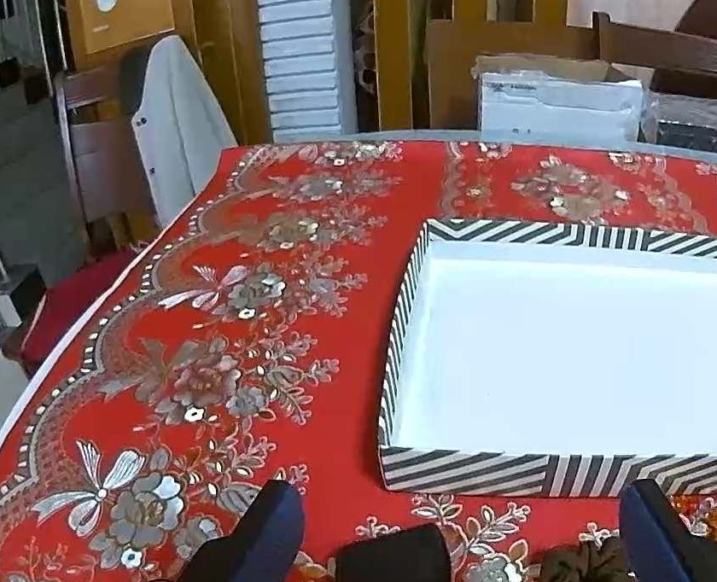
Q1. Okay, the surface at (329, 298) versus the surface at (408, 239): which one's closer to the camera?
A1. the surface at (329, 298)

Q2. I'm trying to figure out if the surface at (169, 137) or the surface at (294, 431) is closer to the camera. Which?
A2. the surface at (294, 431)

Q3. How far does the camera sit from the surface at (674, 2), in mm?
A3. 962 millimeters

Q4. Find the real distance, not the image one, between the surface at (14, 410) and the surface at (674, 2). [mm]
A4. 1422 millimeters

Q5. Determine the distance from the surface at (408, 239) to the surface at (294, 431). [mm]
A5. 227 millimeters

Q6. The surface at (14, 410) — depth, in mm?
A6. 343 millimeters

